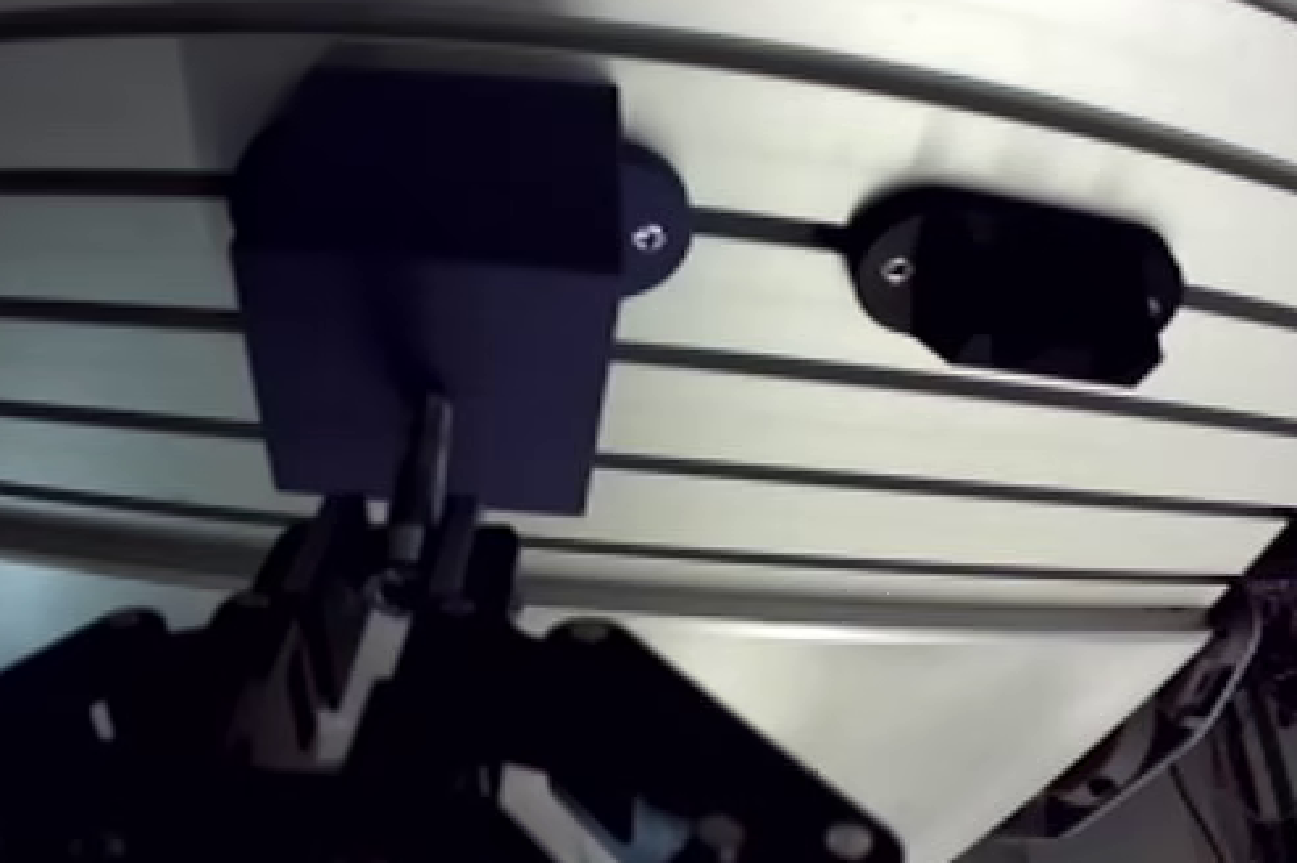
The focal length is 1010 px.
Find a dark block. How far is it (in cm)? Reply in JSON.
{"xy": [424, 182], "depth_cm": 19.7}
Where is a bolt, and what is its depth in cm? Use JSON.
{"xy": [848, 838], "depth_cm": 9.4}
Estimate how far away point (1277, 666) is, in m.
1.948
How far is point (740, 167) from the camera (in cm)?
24.4
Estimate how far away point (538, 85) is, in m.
0.225
